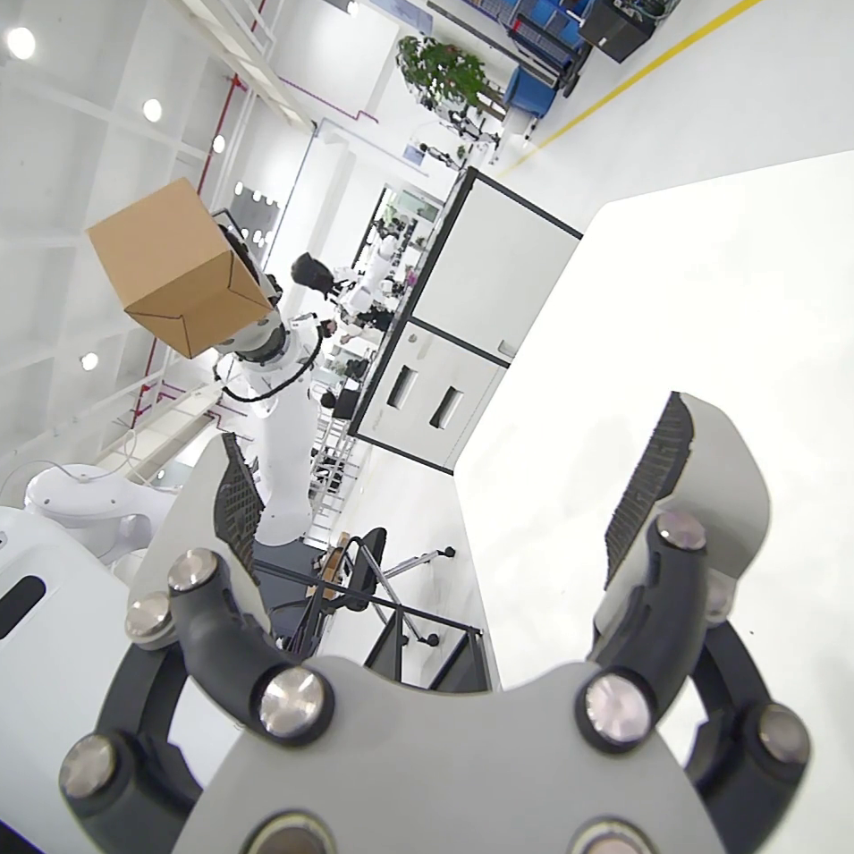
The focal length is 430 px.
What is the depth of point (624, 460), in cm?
43.3
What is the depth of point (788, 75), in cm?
134.2
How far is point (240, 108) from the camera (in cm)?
516.0
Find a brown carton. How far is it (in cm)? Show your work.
Position in the image: (173, 272)
Edges: (122, 304), (228, 243)
Size in pixels = √((228 - 122)² + (304 - 243)²) = 122 px
True size ≈ 7.9 cm
Depth = focal length · true size / size in pixels = 430 · 7.9 / 122 = 27.8 cm
